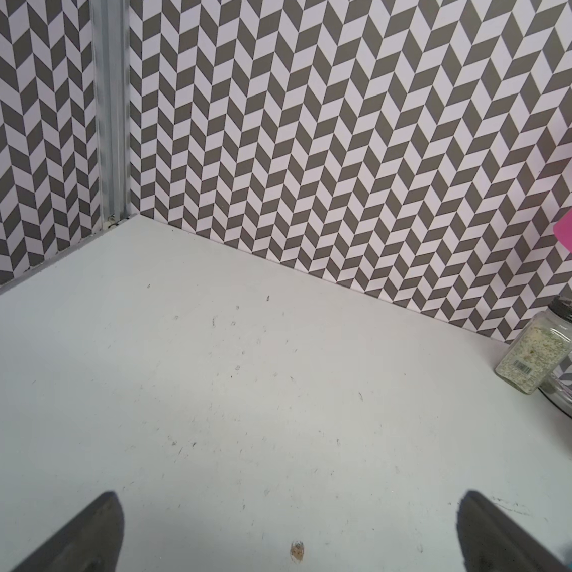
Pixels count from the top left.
> The gripper must shift which way to line up with the spice jar at [552, 332], left or right?
Right.
> Along the tool's pointing axis, how far past the tip is the spice jar at [552, 332] in inches?
11.3in.
